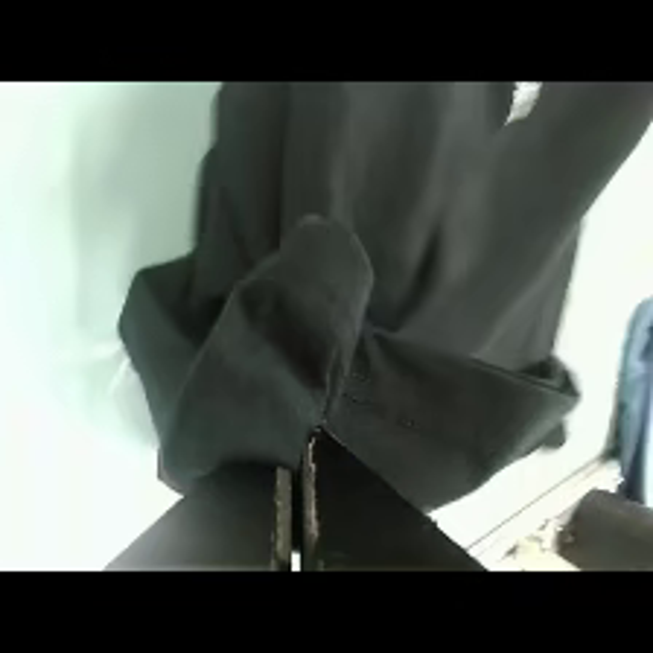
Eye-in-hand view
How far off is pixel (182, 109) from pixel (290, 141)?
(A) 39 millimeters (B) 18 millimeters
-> (A) 39 millimeters
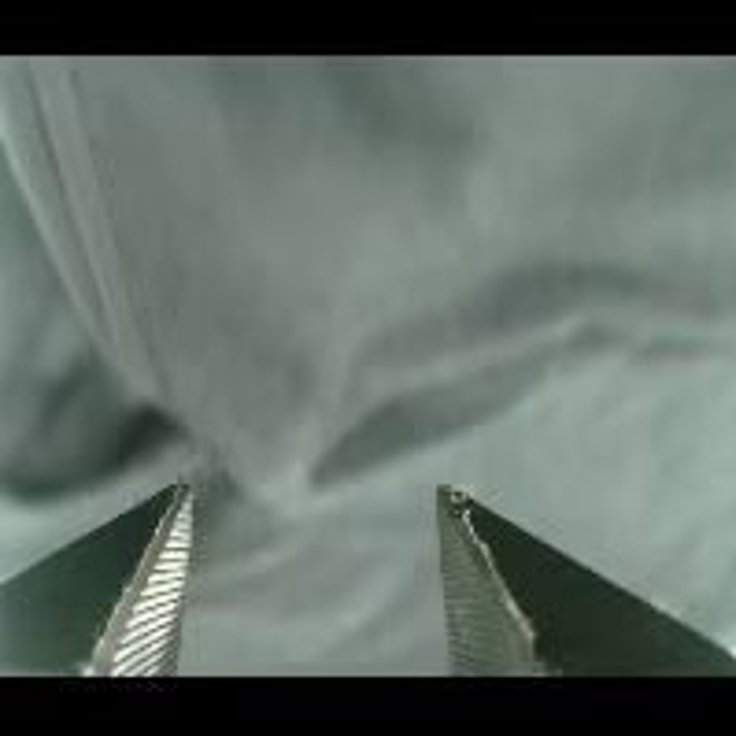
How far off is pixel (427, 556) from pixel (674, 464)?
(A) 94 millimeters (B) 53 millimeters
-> (A) 94 millimeters
